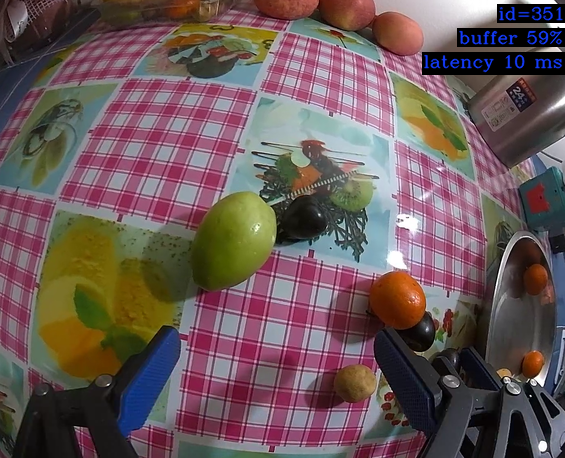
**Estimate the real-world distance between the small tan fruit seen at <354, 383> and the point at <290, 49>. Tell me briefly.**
Looks like 11.4 inches.

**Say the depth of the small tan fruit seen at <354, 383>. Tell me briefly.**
I'd estimate 4.6 inches.

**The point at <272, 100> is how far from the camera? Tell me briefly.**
About 7.3 inches.

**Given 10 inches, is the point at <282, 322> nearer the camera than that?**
yes

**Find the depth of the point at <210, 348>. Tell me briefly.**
The camera is 5.0 inches from the point at <210, 348>.

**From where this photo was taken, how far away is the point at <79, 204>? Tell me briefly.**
Looks like 5.2 inches.

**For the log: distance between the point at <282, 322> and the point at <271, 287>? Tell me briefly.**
Best guess: 0.9 inches.

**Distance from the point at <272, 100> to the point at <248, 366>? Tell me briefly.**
They're about 7.6 inches apart.

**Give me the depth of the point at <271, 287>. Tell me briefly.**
Around 5.7 inches.

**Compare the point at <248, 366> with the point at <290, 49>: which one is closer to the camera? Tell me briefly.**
That's the point at <248, 366>.

